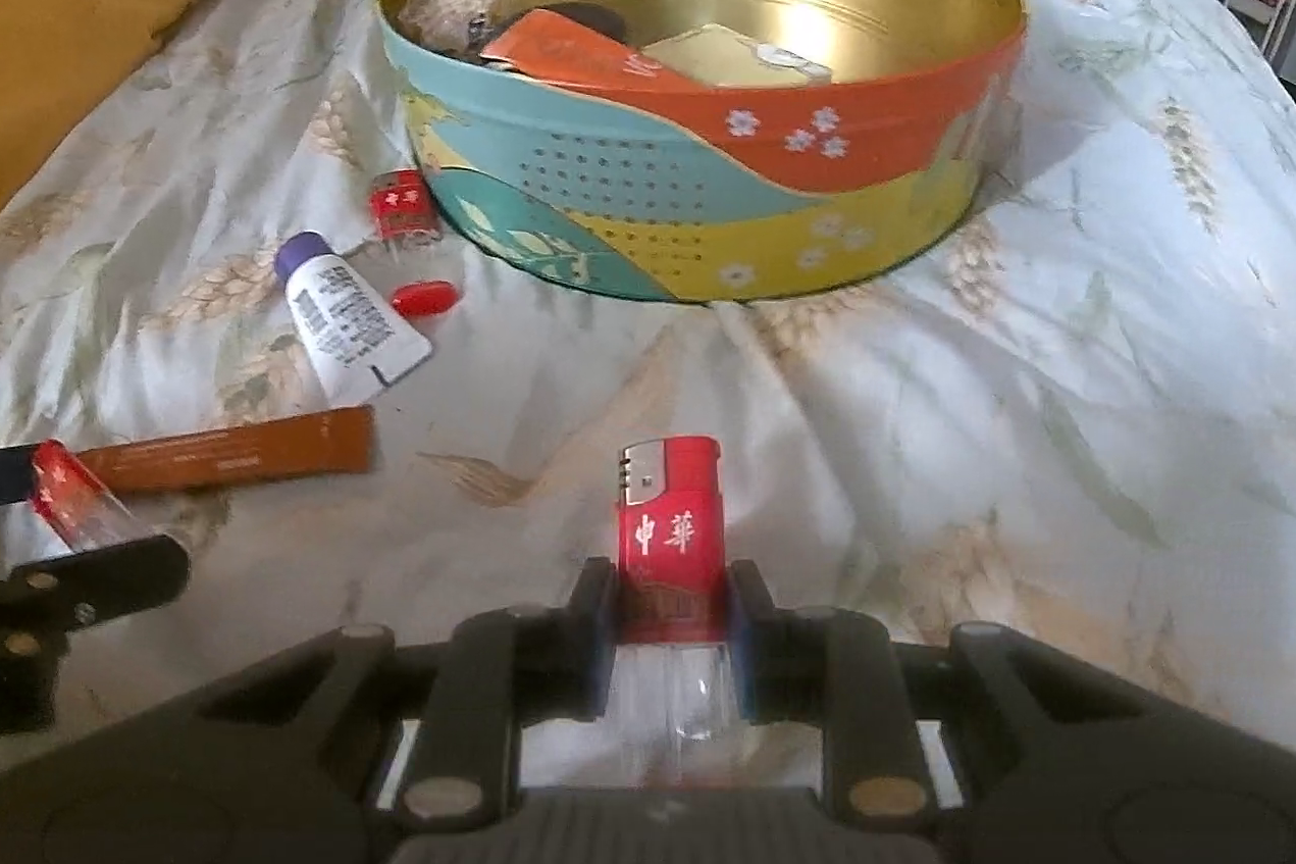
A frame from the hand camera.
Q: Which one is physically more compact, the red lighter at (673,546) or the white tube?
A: The red lighter
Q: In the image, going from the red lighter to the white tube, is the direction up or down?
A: Up
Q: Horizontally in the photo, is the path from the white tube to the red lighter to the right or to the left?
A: Right
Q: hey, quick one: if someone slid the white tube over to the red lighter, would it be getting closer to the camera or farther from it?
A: Closer
